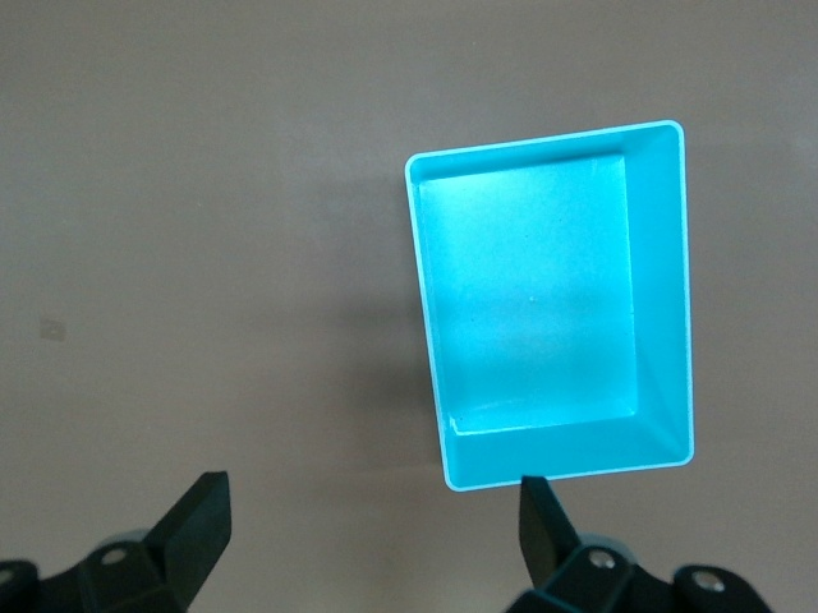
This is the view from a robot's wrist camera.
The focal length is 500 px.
[request] What's the lateral misalignment of the box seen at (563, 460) relative to the jaws (cm)? No need to be exact. Write numbers in words.
[reply] right by seventeen centimetres
[request] If the end effector travels 49 centimetres straight along where it's pointed, does it stop short of the box?
[reply] no
